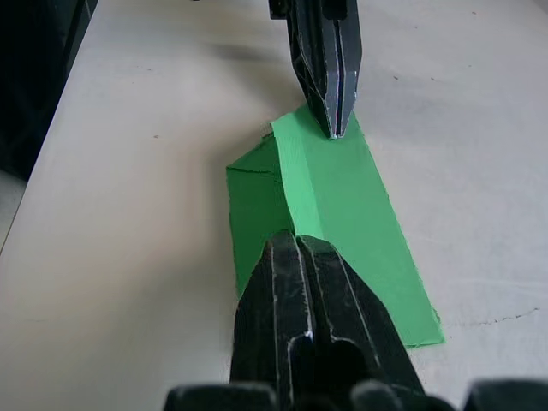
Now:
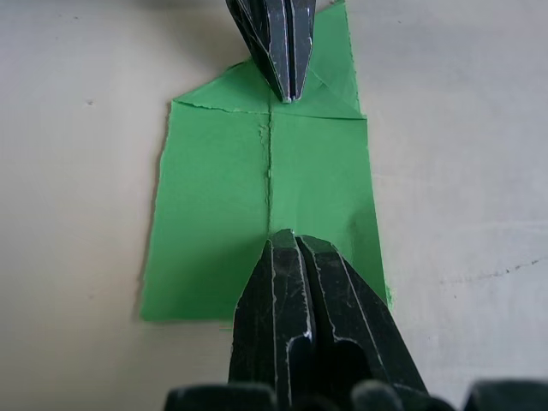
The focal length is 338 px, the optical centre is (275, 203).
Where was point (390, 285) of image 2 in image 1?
hidden
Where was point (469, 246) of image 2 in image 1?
[463, 297]
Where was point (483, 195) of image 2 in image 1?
[474, 257]
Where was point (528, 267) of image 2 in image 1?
[513, 320]
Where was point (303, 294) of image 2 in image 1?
on the gripper
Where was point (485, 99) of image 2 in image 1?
[474, 182]
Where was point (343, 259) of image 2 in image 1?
on the gripper
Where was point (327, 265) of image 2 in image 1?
on the gripper
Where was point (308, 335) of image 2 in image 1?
on the gripper
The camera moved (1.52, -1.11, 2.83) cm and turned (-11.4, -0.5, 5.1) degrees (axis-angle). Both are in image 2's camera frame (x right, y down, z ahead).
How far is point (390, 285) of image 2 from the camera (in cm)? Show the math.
Match in image 1: hidden, so can't triangulate
Depth: about 10.8 cm
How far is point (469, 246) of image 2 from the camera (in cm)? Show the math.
Match in image 1: (463, 297)
Lens distortion: small
Without the rotation = (463, 297) rotated by (11.4, 0.5, -5.1) degrees = (466, 211)
Disparity in y = 211 - 246 = -35 px
Pixels from centre = 211 - 203 = 8 px
Depth = (focal length * move down - pixels from centre * move ahead) / disparity = (338 * (-1.11) - 8 * 2.83) / (-35) = (-375.18 - 22.64) / (-35) = -397.82 / (-35) = 11.4 cm
